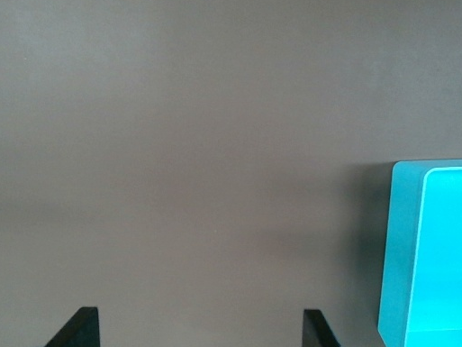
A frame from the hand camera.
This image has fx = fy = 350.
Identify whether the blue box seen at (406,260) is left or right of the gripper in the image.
Right
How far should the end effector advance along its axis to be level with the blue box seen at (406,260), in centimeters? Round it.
31 centimeters
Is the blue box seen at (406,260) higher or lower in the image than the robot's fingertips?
Higher
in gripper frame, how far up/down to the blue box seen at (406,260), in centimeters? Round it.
Down 8 centimeters
